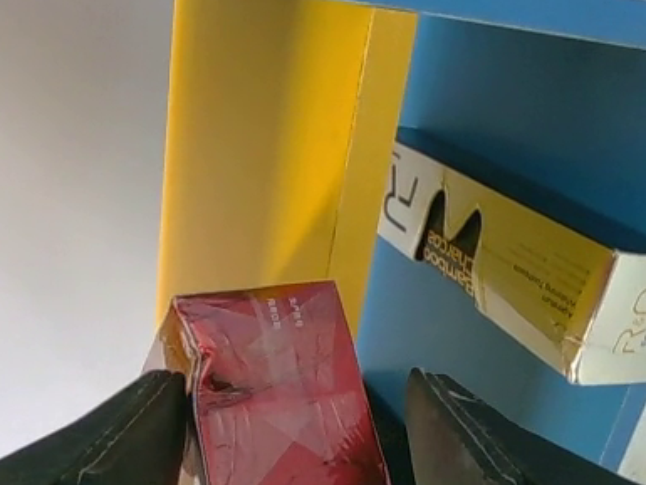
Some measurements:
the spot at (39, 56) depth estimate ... 402 millimeters
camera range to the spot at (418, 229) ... 291 millimeters
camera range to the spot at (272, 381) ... 133 millimeters
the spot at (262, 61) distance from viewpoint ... 214 millimeters
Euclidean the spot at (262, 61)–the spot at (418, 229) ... 111 millimeters
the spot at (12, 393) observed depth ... 522 millimeters
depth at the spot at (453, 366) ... 339 millimeters
